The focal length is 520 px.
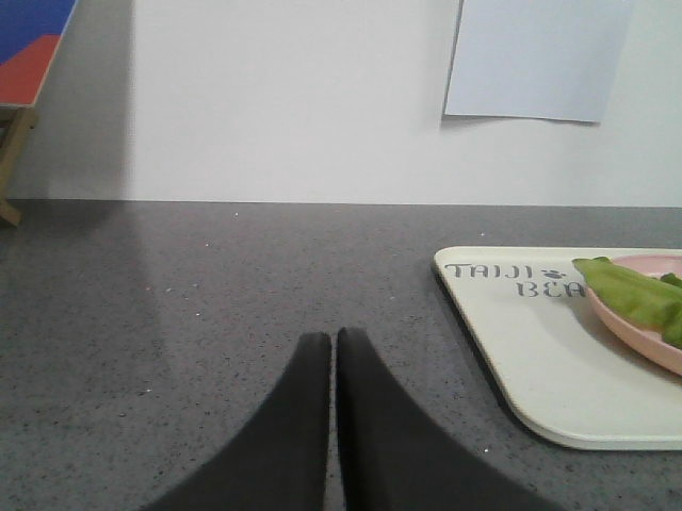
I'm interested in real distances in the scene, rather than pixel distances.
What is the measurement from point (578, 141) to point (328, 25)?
348 millimetres

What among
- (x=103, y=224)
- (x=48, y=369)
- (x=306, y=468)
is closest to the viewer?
(x=306, y=468)

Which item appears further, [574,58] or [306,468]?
[574,58]

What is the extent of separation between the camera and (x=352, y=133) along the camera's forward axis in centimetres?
65.9

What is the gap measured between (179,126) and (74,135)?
12.6cm

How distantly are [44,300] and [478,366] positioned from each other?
0.326m

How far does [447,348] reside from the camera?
361 mm

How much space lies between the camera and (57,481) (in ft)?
0.796

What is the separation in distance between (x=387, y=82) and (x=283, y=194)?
0.190 metres

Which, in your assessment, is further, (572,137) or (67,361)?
(572,137)

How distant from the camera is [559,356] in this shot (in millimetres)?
352

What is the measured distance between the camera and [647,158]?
0.690 m

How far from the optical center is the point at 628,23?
0.627 meters

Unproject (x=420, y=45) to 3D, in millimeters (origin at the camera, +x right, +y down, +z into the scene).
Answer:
(111, -221, 626)

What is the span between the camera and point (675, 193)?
709 mm

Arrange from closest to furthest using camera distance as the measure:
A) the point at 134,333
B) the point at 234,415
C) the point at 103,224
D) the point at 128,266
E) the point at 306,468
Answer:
the point at 306,468, the point at 234,415, the point at 134,333, the point at 128,266, the point at 103,224

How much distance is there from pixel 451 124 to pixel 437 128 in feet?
0.058

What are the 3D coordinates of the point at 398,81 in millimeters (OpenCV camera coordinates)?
(87, -182, 640)

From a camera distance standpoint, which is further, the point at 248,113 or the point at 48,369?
the point at 248,113

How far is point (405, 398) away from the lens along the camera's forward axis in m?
0.086

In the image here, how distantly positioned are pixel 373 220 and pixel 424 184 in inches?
4.08

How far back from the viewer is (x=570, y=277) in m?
0.476

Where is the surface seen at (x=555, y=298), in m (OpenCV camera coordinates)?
(0.188, 0.056, 0.434)
